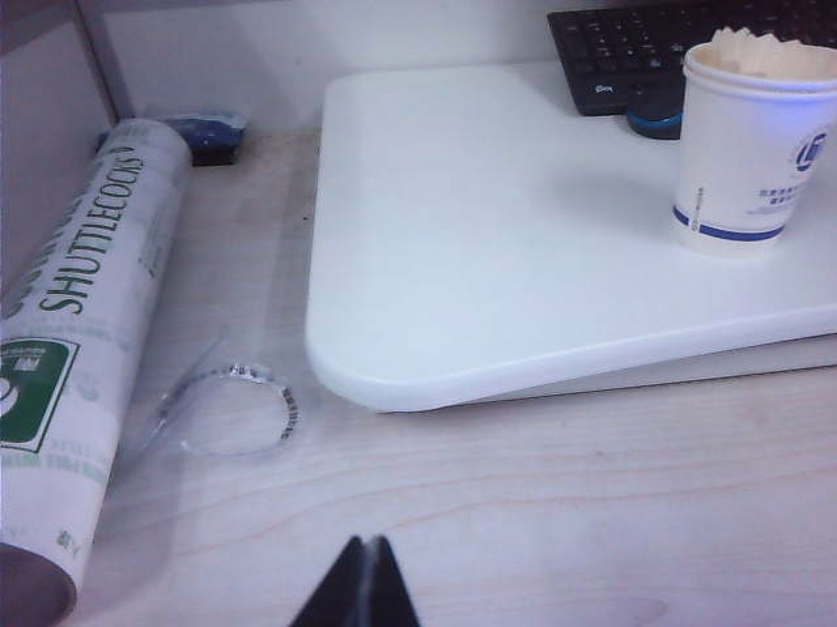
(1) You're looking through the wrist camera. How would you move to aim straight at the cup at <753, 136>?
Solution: 6.0 inches right, 0.8 inches up.
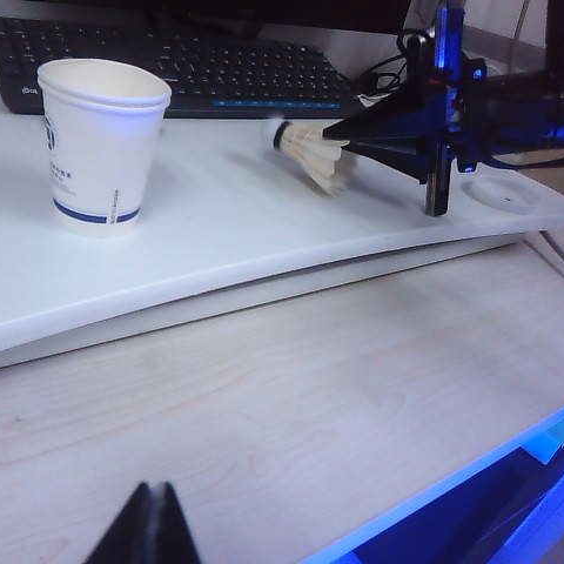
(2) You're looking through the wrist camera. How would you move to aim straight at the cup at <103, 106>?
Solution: 1.9 inches left, 1.0 inches up.
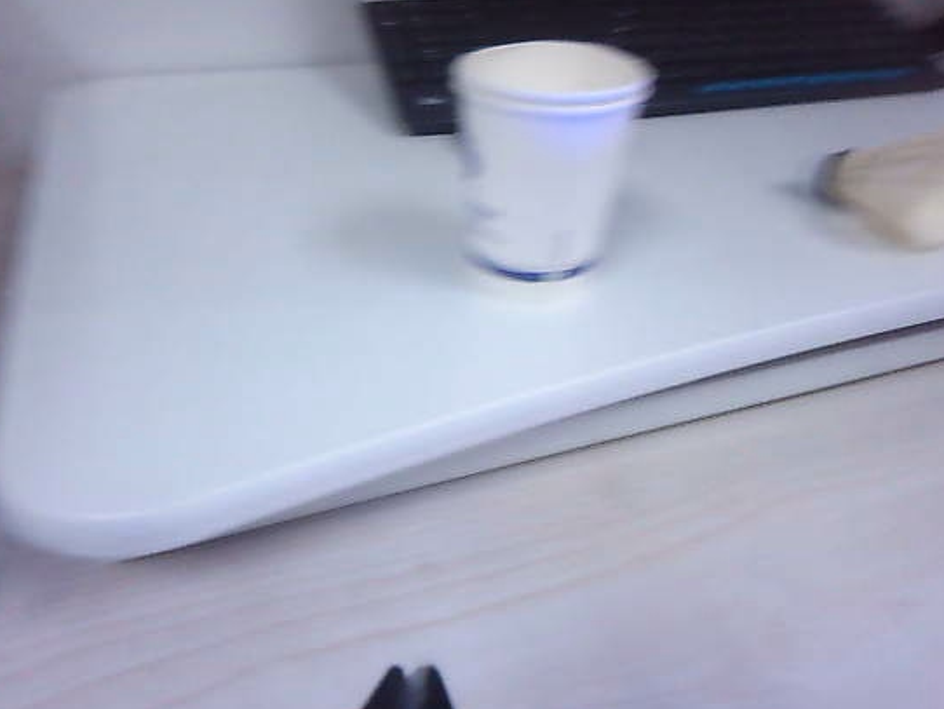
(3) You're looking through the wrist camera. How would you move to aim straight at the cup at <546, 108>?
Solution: 1.0 inches right, 1.0 inches up.
